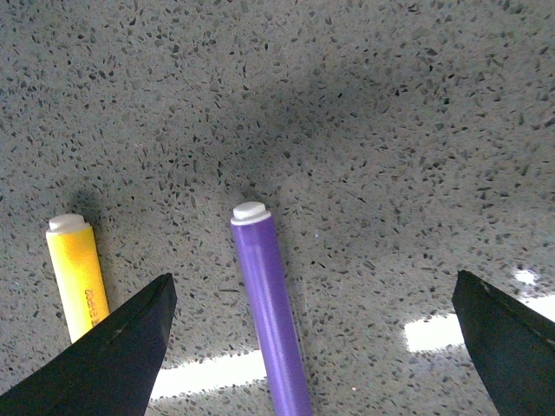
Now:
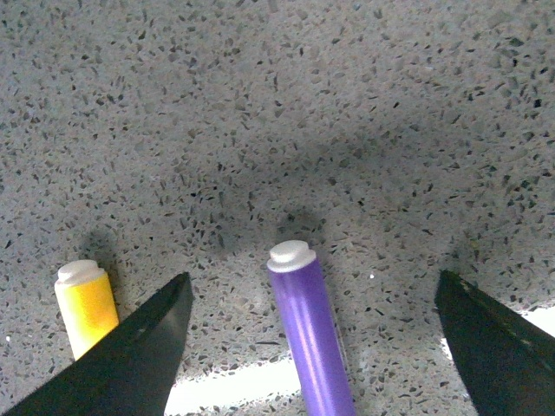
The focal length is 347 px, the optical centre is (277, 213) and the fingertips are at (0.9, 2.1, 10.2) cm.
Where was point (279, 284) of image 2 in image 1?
[240, 239]
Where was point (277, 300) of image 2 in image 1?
[239, 253]
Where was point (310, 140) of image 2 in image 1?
[270, 120]
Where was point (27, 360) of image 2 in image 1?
[12, 305]
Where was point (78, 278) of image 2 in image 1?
[66, 228]
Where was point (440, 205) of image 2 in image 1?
[372, 178]
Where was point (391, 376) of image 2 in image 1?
[330, 319]
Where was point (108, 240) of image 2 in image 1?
[94, 198]
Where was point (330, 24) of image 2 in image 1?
[290, 26]
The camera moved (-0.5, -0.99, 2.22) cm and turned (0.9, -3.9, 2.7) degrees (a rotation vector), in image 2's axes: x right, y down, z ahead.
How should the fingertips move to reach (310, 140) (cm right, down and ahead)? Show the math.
Match in image 1: (270, 120)
Lens distortion: small
Without the rotation = (270, 120) rotated by (-0.9, 3.9, -2.7) degrees = (289, 126)
Disparity in x = 289 − 310 = -21 px
Pixels from centre = 289 − 277 = 12 px
Depth = (focal length × move right − pixels from centre × move ahead) ÷ disparity = (347 × (-0.5) − 12 × 2.22) ÷ (-21) = (-173.5 − 26.64) ÷ (-21) = -200.14 ÷ (-21) = 9.5 cm
Right of the camera = (x − centre x) × depth ÷ focal length = (310 − 277) × 9.5 ÷ 347 = 0.9 cm
Down from the camera = (y − centre y) × depth ÷ focal length = (140 − 213) × 9.5 ÷ 347 = -2.0 cm
Offset = (right, down, depth) − fingertips = (0.9, -2.0, 9.5) − (0.9, 2.1, 10.2) = (0.0, -4.1, -0.7) cm
Would the fingertips close on that exact spot? no
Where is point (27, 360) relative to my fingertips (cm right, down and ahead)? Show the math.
Match in image 1: (12, 305)
Lens distortion: small
Without the rotation = (12, 305) rotated by (-0.9, 3.9, -2.7) degrees = (51, 318)
Disparity in y = 318 − 360 = -42 px
Pixels from centre = 318 − 213 = 105 px
Depth = (focal length × move down − pixels from centre × move ahead) ÷ disparity = (347 × (-0.99) − 105 × 2.22) ÷ (-42) = (-343.53 − 233.1) ÷ (-42) = -576.63 ÷ (-42) = 13.7 cm
Right of the camera ≈ -10.0 cm
Down from the camera ≈ 5.9 cm
Offset = (right, down, depth) − fingertips = (-10.0, 5.9, 13.7) − (0.9, 2.1, 10.2) = (-10.9, 3.8, 3.5) cm
Would the fingertips close on that exact spot? no
